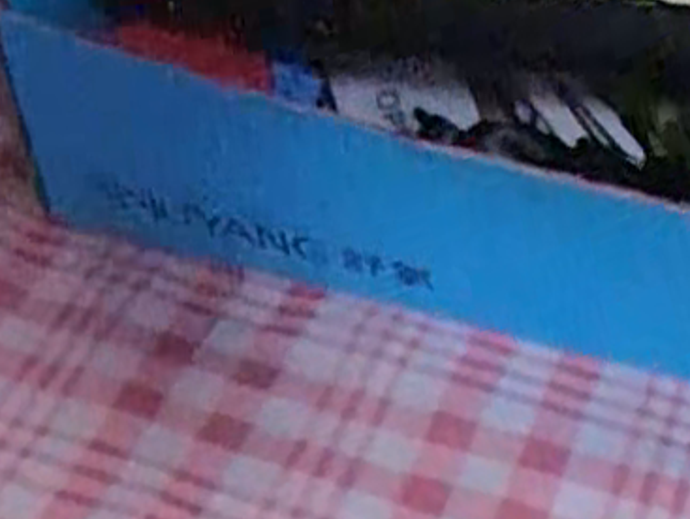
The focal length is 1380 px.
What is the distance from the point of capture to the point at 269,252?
280 mm

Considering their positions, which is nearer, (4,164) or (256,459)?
(256,459)

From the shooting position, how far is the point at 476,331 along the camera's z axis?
273 mm

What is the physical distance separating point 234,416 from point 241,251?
0.04 metres

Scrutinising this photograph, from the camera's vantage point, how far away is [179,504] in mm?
254

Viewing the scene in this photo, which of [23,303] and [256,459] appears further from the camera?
[23,303]

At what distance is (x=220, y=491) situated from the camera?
256mm

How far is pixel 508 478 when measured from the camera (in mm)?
251

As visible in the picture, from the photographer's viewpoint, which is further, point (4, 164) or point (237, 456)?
point (4, 164)

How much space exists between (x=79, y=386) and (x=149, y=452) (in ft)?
0.07

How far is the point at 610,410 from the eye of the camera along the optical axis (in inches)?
10.20

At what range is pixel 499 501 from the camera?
0.817 feet

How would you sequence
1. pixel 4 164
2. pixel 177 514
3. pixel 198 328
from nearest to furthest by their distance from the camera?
pixel 177 514, pixel 198 328, pixel 4 164

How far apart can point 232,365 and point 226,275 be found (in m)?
0.02

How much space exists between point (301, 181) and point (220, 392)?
43 millimetres

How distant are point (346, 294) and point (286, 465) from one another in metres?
0.04

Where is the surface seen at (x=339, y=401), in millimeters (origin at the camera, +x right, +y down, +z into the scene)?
(-1, 27, 264)

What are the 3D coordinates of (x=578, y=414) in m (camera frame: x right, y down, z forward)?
(0.044, 0.029, 0.259)

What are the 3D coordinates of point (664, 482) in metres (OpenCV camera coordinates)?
(0.058, 0.041, 0.249)

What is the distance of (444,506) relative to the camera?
249 mm

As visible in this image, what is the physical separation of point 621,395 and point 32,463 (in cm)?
11.0

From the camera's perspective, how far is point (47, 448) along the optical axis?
0.26 m

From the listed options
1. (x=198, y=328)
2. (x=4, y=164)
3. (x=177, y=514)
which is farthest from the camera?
(x=4, y=164)
